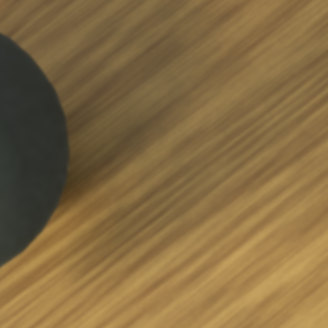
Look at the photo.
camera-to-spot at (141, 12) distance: 14.6 cm.
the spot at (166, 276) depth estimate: 13.2 cm.
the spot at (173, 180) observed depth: 13.6 cm.
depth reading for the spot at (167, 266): 13.2 cm.
